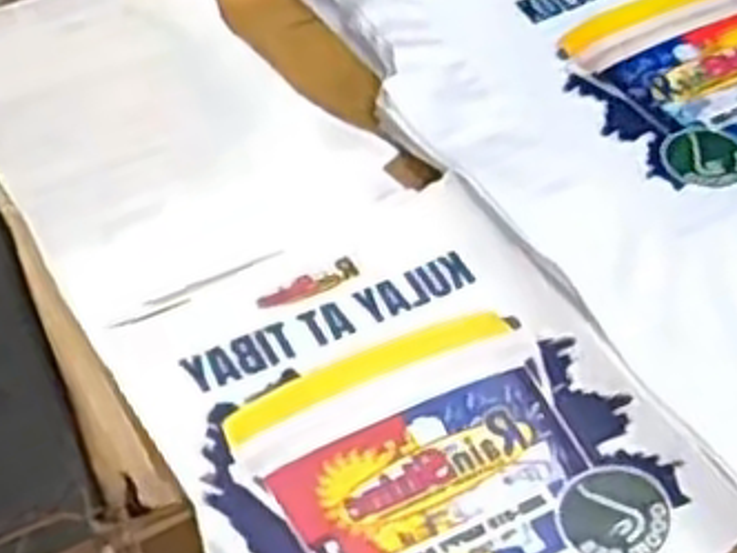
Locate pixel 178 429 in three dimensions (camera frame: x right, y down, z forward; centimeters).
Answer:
(-12.3, 10.1, 86.6)

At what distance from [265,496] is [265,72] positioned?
41.0cm

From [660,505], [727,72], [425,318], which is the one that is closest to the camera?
[660,505]

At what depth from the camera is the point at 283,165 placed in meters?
1.03

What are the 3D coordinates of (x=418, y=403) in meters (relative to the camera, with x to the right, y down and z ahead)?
(0.034, 0.086, 0.881)

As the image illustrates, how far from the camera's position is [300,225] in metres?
0.99

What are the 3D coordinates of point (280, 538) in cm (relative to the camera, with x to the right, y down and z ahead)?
(-5.4, 16.3, 81.2)

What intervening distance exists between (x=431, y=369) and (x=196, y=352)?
0.16 m

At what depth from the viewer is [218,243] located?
0.97 meters

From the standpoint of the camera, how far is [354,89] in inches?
43.46

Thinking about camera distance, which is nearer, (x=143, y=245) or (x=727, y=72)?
(x=143, y=245)

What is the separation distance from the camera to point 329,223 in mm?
997

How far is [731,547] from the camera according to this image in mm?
797

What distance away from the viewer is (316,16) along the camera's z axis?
1.16m

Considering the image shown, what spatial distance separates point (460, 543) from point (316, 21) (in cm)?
53.6

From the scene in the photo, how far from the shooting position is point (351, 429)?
34.31 inches

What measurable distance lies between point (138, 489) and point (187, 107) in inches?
21.81

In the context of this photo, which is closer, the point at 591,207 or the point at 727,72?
the point at 591,207

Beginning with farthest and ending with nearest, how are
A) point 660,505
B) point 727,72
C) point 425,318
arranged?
point 727,72, point 425,318, point 660,505

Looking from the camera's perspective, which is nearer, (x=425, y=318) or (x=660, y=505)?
(x=660, y=505)

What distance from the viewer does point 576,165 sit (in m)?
1.03

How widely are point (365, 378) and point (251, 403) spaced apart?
7.9 cm

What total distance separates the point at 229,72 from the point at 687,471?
0.50 meters
